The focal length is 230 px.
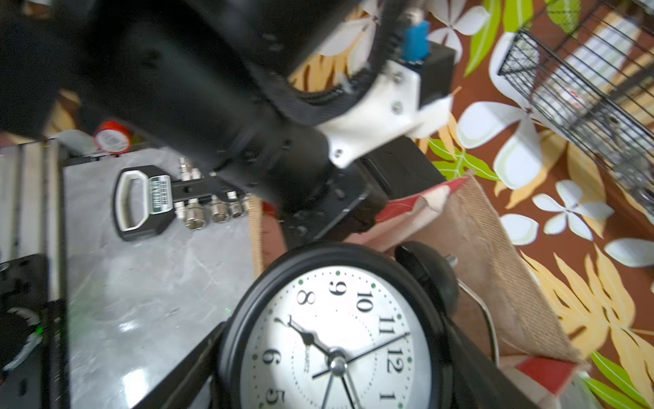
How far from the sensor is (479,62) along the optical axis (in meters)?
0.458

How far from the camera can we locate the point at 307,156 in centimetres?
12.9

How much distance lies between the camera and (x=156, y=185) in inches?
15.55

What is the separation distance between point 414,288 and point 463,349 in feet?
0.072

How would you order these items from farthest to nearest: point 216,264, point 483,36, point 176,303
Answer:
point 483,36
point 216,264
point 176,303

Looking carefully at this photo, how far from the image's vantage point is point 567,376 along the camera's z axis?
0.548ft

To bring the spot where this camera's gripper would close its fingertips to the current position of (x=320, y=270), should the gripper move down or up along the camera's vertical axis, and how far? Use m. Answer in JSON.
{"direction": "up", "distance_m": 0.027}

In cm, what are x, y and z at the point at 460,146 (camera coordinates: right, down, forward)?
(31.8, -12.5, 54.0)

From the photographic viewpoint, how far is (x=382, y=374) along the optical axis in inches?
3.27

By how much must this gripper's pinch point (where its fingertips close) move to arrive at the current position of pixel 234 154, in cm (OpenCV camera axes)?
(-4.3, -7.2, 1.1)

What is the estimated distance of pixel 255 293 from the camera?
0.083m

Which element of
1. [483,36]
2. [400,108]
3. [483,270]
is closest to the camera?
[400,108]

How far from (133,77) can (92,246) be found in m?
0.406

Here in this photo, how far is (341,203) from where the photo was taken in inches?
5.19

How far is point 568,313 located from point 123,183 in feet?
2.773

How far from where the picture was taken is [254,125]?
0.343ft

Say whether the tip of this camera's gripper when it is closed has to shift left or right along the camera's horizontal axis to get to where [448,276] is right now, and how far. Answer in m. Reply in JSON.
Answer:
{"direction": "right", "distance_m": 0.051}

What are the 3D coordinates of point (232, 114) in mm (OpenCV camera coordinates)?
(-39, -35, 97)

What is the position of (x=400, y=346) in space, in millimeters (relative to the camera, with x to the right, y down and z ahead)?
(28, 49, 84)

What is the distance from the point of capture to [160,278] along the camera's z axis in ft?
1.137

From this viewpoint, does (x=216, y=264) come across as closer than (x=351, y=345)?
No

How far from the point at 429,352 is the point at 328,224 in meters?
0.073

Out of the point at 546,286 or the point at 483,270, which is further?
the point at 546,286

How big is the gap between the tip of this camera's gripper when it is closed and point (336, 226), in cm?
5.3

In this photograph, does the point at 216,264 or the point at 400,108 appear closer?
the point at 400,108

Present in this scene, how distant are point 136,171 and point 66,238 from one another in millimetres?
130

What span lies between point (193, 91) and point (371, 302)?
0.101 metres
